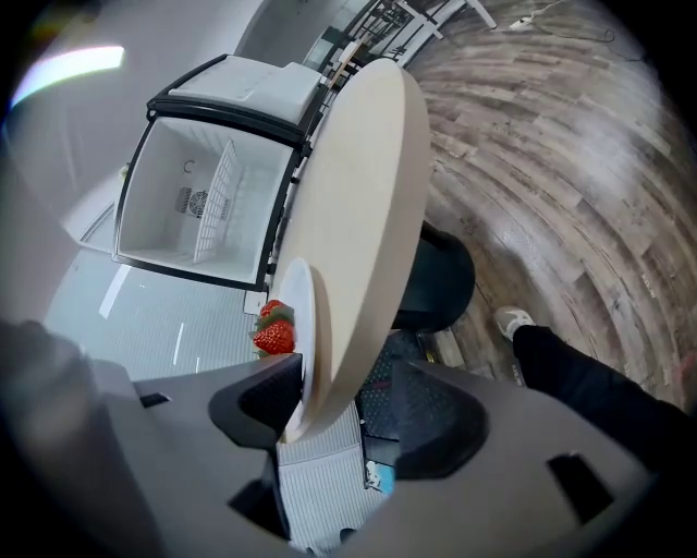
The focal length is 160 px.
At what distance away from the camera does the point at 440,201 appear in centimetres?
82.5

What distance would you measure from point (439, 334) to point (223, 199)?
1.06m

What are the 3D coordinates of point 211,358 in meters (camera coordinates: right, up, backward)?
(-0.736, -0.418, -0.684)

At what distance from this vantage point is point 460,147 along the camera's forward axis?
2.392ft

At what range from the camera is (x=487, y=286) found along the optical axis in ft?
1.92

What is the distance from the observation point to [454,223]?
29.38 inches

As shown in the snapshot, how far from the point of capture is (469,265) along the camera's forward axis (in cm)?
65.7

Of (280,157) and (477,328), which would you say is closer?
(280,157)

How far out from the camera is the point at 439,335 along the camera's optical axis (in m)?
0.72

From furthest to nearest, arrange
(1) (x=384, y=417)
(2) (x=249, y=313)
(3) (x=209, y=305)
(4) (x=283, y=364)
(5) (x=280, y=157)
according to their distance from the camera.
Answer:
(3) (x=209, y=305) > (1) (x=384, y=417) > (2) (x=249, y=313) > (5) (x=280, y=157) > (4) (x=283, y=364)

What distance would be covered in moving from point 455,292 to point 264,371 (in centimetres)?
82.4

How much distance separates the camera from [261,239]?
401mm

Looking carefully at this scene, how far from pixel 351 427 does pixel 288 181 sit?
1193mm

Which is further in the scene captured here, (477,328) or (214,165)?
(477,328)

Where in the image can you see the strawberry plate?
(306,328)

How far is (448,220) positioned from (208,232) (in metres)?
1.04

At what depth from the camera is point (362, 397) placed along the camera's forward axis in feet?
2.77

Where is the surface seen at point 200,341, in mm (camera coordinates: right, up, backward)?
(-814, -338, -693)
